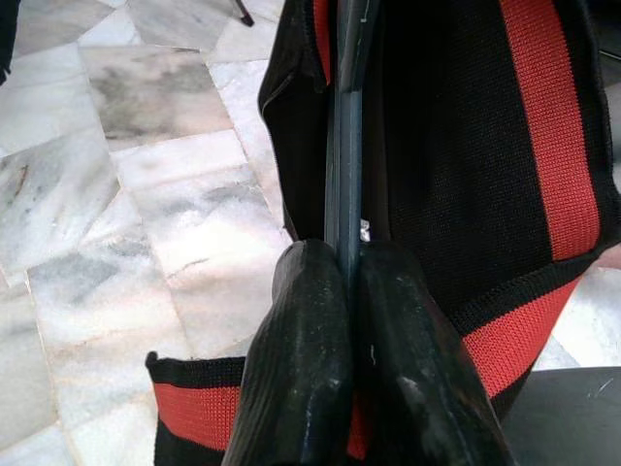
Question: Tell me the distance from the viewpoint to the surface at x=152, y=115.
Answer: Maybe 1.044 m.

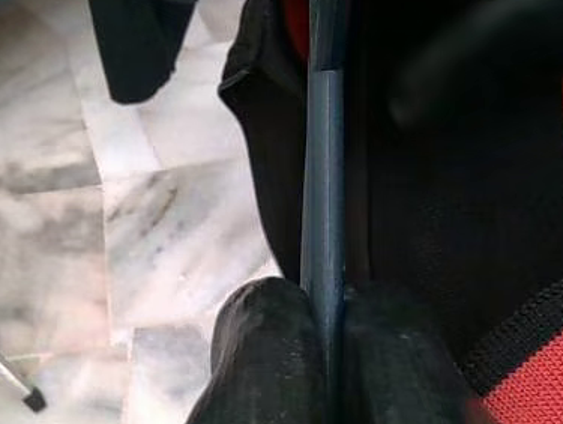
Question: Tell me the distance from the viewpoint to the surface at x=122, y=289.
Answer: Maybe 1.037 m.

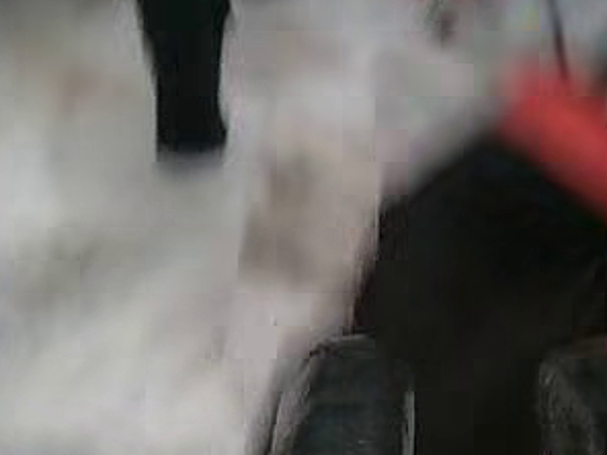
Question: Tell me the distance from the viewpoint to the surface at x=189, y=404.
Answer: Maybe 0.956 m.

